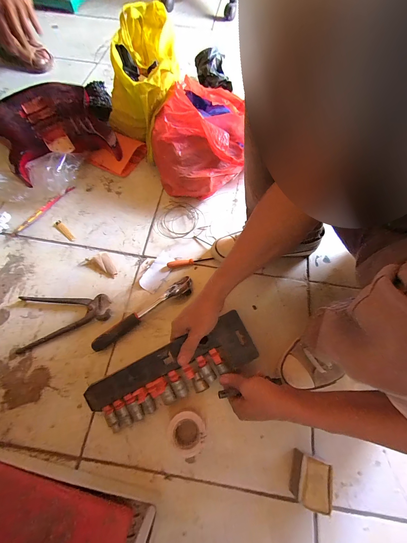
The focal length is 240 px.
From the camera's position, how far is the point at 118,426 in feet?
1.354

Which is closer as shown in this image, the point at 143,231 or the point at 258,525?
the point at 258,525

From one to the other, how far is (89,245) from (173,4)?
4.392ft

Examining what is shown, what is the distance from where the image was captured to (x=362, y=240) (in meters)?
0.399

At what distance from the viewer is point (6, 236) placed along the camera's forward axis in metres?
0.579

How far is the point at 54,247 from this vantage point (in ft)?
1.908

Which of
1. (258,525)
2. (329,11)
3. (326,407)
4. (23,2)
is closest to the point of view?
(326,407)

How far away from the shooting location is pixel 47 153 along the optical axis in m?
0.616

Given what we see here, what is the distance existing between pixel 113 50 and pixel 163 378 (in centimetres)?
73.4

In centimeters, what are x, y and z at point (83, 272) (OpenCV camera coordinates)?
(-28.3, 0.3, 55.6)

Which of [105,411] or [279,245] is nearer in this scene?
[279,245]

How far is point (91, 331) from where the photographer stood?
1.612ft

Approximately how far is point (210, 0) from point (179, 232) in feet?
4.977

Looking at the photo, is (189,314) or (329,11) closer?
(189,314)

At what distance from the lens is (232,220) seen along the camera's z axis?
2.052 feet

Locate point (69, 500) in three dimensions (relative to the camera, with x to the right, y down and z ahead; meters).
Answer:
(-0.199, 0.340, 0.350)

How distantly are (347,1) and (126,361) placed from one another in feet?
2.869

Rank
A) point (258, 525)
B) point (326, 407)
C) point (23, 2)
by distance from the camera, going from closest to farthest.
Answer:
point (326, 407) < point (258, 525) < point (23, 2)

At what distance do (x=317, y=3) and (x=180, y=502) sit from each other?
3.112ft

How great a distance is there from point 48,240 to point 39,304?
0.553 ft

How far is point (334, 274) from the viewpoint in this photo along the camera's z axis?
565 millimetres

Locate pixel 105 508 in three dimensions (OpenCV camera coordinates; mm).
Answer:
(-145, 350, 348)

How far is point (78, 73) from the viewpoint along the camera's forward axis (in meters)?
0.967
